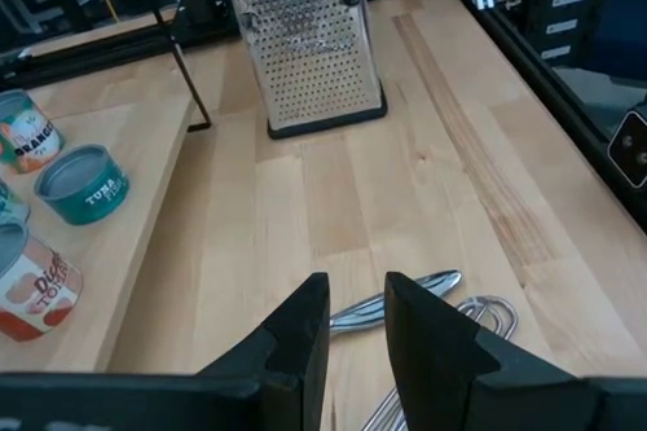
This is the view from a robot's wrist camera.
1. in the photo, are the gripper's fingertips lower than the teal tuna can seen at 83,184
yes
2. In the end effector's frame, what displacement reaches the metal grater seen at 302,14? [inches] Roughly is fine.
1 to the left, then 4 up, then 12 forward
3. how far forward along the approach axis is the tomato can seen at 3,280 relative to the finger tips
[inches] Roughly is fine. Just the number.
5
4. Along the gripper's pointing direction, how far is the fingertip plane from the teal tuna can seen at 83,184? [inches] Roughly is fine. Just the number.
9
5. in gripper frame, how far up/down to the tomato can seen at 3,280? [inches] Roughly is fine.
3 down
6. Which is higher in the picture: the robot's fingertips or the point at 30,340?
the robot's fingertips
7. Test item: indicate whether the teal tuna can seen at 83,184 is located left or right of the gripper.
left
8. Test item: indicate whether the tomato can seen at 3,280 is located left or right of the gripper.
left
